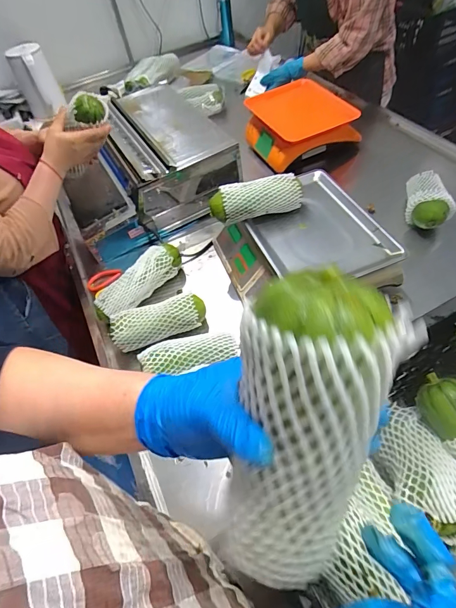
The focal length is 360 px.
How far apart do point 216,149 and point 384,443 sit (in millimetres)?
741

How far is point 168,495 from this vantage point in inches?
23.92

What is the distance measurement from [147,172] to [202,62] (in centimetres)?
115.6

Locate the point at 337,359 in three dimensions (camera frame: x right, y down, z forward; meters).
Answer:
(0.048, 0.024, 0.160)

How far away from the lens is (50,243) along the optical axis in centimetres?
77.9

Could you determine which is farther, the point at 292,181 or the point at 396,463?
the point at 292,181

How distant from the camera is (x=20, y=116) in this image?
1490mm

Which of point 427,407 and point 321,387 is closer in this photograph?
point 321,387

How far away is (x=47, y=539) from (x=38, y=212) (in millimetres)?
711

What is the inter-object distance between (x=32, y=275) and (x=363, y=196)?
1011mm

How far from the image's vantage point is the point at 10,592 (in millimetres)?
165

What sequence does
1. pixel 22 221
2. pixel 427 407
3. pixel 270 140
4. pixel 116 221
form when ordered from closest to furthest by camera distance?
pixel 427 407, pixel 22 221, pixel 116 221, pixel 270 140

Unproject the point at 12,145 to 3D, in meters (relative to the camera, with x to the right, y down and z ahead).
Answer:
(-0.479, -0.352, 0.813)

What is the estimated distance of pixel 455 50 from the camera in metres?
1.58

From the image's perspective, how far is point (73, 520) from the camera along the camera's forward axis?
21.7cm

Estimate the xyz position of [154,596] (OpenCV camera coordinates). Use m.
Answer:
(-0.048, 0.192, 0.239)

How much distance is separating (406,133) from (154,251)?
0.90m

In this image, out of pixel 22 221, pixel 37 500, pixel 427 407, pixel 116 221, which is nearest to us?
pixel 37 500

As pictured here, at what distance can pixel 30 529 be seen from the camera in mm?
194

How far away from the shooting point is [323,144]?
104.8 centimetres

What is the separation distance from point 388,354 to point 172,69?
146.1cm

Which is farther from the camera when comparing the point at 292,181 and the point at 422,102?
the point at 422,102

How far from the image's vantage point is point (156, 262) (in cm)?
82.7
